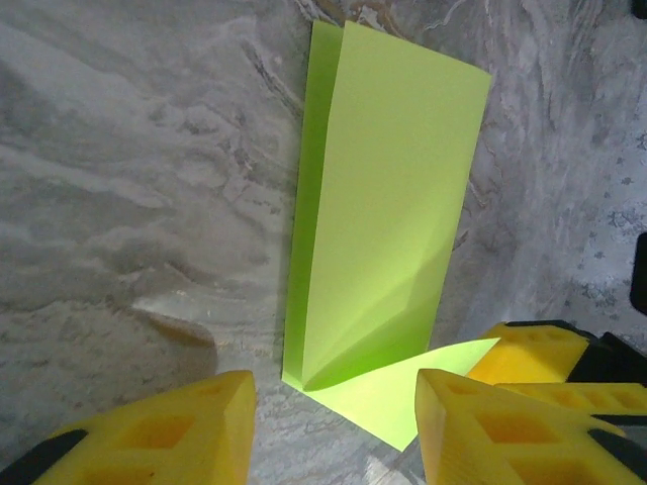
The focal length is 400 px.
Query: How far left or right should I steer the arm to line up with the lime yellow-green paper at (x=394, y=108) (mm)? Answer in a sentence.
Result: With respect to the gripper tips, the lateral displacement of the lime yellow-green paper at (x=394, y=108) is 17 mm to the right.
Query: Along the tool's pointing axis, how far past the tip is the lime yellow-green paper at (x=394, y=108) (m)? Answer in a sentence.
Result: The forward offset of the lime yellow-green paper at (x=394, y=108) from the gripper's fingertips along the approach axis is 0.047 m.
